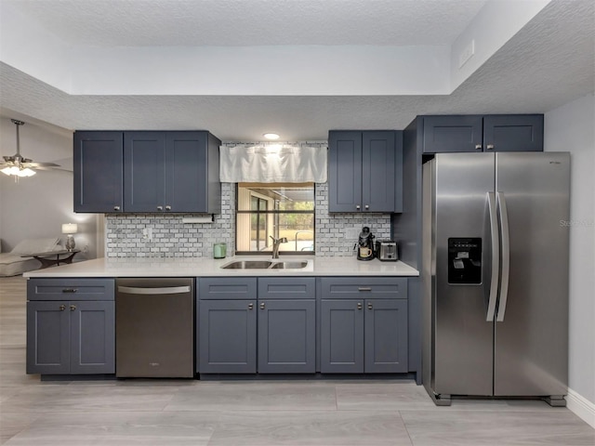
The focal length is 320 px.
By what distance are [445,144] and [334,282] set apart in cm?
144

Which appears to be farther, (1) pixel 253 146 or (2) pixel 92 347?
(1) pixel 253 146

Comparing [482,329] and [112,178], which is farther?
[112,178]

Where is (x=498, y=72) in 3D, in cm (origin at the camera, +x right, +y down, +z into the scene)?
(117, -87, 188)

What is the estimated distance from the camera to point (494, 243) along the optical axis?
223cm

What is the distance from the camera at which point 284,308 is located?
8.64 ft

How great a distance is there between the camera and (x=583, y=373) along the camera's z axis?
2.21 m

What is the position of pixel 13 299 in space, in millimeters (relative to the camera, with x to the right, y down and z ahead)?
(-4674, 1262, 5312)

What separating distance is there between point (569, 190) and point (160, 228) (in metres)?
3.59

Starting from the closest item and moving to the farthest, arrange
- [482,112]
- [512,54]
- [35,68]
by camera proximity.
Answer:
[512,54] → [35,68] → [482,112]

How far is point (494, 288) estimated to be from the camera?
7.37 feet

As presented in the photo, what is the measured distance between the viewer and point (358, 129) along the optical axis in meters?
3.02

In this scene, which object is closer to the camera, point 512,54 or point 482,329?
point 512,54

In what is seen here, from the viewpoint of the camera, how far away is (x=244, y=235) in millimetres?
3650

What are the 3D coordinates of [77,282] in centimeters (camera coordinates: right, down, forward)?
(-177, 48, 260)

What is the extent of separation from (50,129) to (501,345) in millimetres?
8340

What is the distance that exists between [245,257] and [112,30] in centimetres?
224

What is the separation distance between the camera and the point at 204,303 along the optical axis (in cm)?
263

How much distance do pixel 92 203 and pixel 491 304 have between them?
3.49 meters

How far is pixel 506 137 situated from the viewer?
103 inches

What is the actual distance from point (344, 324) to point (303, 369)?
0.49m

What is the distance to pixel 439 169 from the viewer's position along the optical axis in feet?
7.64

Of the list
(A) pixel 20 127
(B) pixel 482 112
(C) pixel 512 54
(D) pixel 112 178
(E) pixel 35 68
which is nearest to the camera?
(C) pixel 512 54
